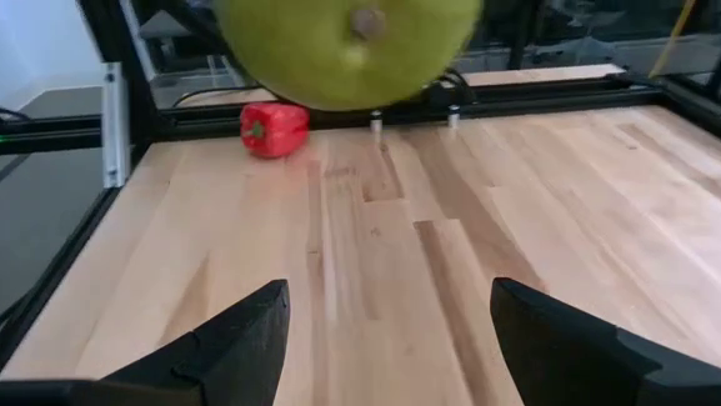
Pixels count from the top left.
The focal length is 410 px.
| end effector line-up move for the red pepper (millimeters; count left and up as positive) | [+111, +5] |
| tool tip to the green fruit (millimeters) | 72 |
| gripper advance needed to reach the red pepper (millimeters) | 383 |
